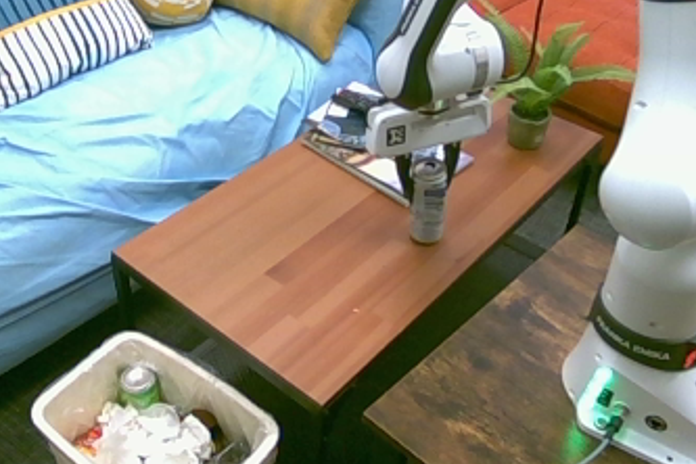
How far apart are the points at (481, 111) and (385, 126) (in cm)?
16.0
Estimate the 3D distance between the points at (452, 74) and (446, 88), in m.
0.020
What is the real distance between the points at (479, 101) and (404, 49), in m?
0.251
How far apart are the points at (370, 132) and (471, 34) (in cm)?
22.7
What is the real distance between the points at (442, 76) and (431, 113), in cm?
17.1
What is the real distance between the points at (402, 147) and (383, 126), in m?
0.052
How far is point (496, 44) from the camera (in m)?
1.090
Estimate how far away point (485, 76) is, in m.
1.094
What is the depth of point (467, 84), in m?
1.087
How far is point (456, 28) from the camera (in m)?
1.102
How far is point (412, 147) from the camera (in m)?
1.257
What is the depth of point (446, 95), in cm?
108.3
